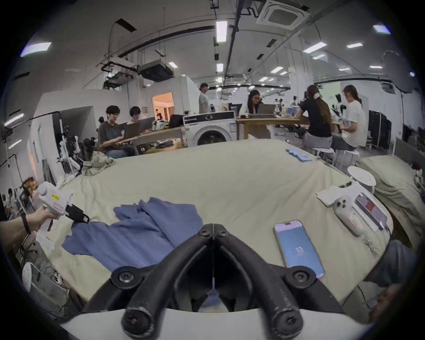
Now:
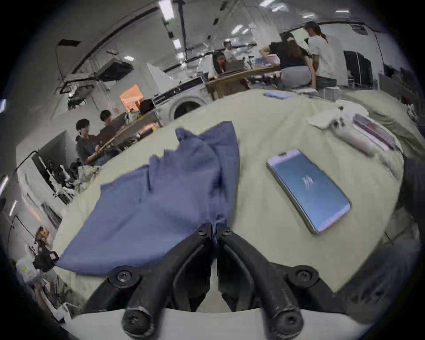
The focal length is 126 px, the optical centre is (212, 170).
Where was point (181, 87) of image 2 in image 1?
[213, 115]
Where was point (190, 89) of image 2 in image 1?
[221, 121]
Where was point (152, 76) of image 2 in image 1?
[187, 90]
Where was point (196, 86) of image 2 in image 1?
[227, 119]
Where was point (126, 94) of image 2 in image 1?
[159, 98]
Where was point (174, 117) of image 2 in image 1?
[198, 142]
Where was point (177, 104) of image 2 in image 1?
[204, 130]
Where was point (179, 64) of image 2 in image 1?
[215, 87]
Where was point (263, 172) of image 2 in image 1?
[269, 234]
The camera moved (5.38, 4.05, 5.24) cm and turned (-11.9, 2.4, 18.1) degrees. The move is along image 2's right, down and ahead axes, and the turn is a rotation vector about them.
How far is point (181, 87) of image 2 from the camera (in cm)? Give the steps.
Same point in image 1: (213, 115)
Lens distortion: too large to triangulate
Estimated depth ≈ 110.3 cm
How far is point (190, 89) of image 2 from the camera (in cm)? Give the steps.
Same point in image 1: (221, 121)
Lens distortion: too large to triangulate
Estimated depth ≈ 113.0 cm
